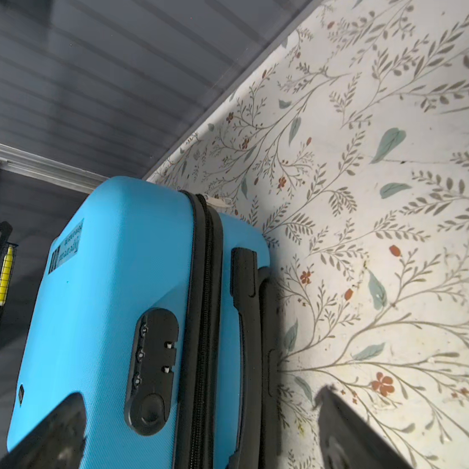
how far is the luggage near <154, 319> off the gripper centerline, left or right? Something like 3.3 cm left.
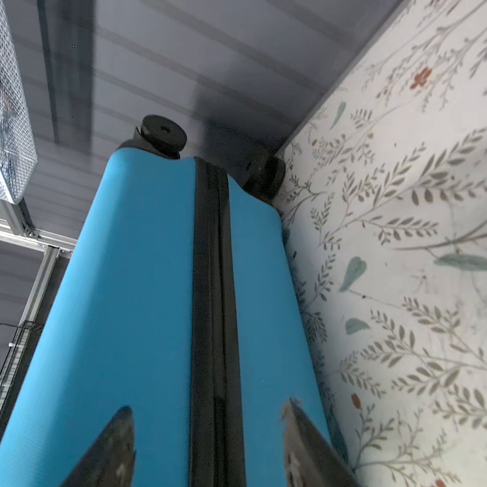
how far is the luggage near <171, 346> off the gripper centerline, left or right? Something like 2.2 cm left.
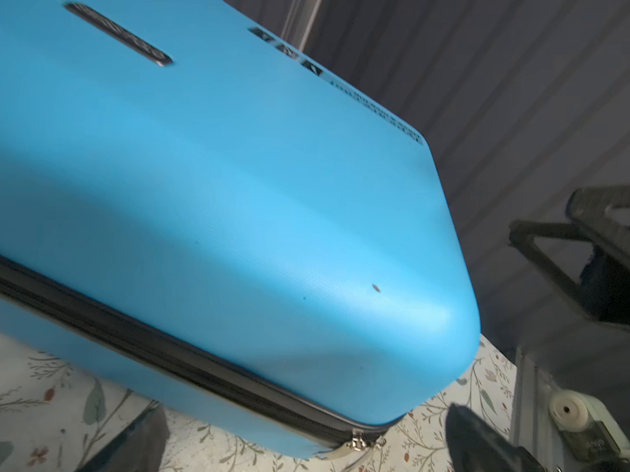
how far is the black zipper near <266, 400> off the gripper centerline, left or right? Something like 2.0 cm left.
